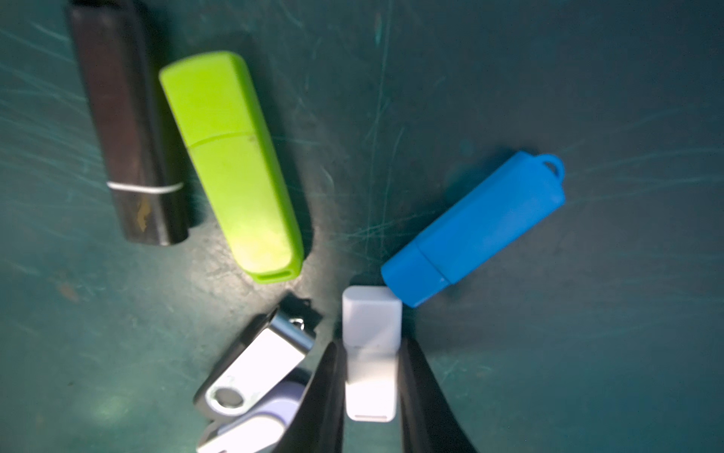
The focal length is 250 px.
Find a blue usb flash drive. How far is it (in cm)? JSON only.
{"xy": [519, 194], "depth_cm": 6.7}
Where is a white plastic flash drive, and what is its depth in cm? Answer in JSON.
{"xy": [370, 304], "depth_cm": 8.2}
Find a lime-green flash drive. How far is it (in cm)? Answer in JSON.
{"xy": [207, 82], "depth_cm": 6.0}
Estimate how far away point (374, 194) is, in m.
0.076
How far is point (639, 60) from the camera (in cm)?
6.2
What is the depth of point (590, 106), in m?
0.066
